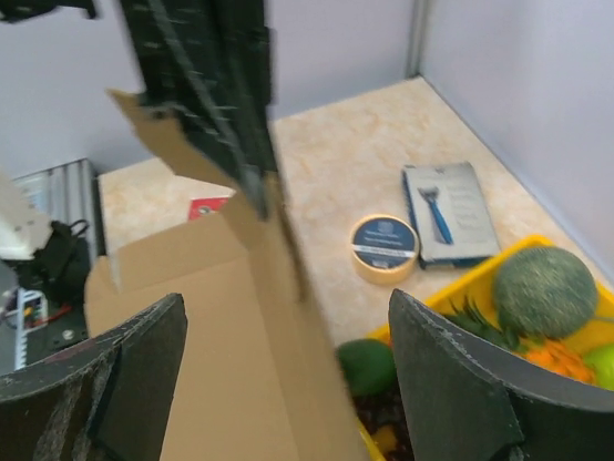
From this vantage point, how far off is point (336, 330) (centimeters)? 61.8 centimeters.
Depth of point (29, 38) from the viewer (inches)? 26.8 inches.
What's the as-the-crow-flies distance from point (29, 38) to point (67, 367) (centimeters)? 78.9 centimeters.
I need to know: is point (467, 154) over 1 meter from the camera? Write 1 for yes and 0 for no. 0
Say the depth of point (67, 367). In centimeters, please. 8.2 centimeters.
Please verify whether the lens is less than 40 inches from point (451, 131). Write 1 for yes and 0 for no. 1
